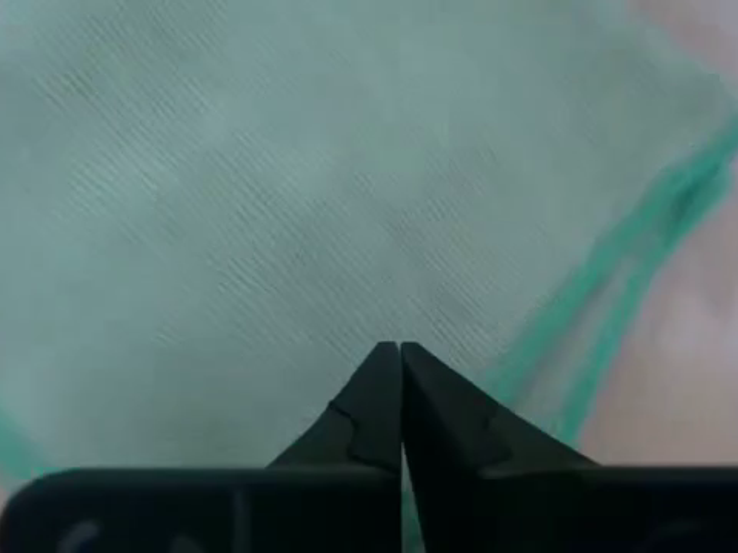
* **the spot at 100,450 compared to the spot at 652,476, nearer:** the spot at 652,476
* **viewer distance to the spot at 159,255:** 0.130m
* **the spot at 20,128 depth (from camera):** 0.127m
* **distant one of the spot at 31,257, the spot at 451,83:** the spot at 451,83
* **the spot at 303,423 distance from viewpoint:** 0.130m
